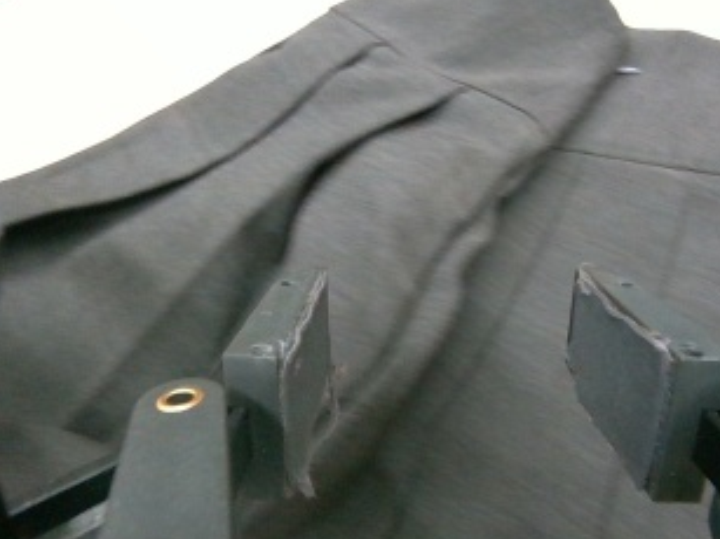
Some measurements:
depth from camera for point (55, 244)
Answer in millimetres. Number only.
226
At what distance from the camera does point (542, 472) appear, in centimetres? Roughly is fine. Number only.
16
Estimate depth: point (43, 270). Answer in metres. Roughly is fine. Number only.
0.22
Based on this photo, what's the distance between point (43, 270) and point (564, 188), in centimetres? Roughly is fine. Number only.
23
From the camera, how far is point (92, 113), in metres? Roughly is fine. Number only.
0.32
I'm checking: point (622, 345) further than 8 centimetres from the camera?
nope
